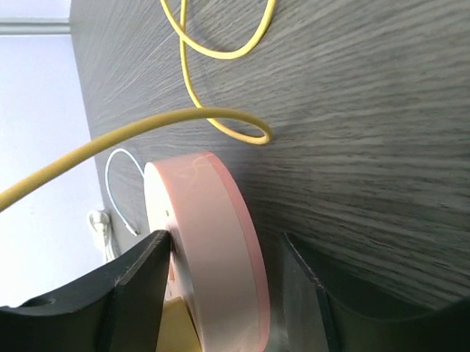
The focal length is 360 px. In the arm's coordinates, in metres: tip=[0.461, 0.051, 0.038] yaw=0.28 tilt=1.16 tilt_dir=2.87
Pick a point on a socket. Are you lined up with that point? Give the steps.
Socket: at (211, 249)
Where the gripper would land if lowered straight down: (272, 225)
Error right in the picture ≈ 0.022 m (measured in the arm's xy plane; from this camera angle, the point appears left of the landing spot)
Error up in the picture ≈ 0.009 m (measured in the arm's xy plane; from this camera angle, the point appears below the landing spot)
Picture right, in the arm's axes = (cos(yaw), sin(yaw)) = (cos(0.28), sin(0.28)) = (0.961, 0.276)
Picture up, in the arm's axes = (-sin(yaw), cos(yaw)) = (-0.276, 0.961)
Move = error right × picture right + error up × picture up = 0.022 × (0.961, 0.276) + 0.009 × (-0.276, 0.961) = (0.019, 0.015) m
New position = tip + move = (0.461, 0.051) + (0.019, 0.015) = (0.480, 0.066) m
Distance to move = √(0.019² + 0.015²) = 0.024 m
Lined up (within 0.02 m)? 0.024 ≥ 0.02, so no
